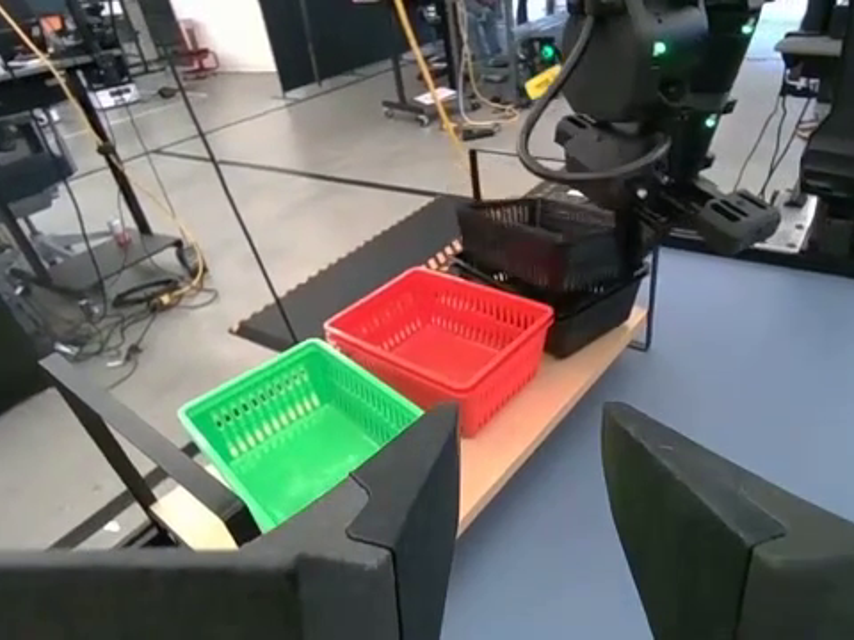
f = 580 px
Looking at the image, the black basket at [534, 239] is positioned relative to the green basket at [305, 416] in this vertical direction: up.
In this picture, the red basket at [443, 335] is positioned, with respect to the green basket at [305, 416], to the right.
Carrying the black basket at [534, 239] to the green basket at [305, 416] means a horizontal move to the left in the frame.
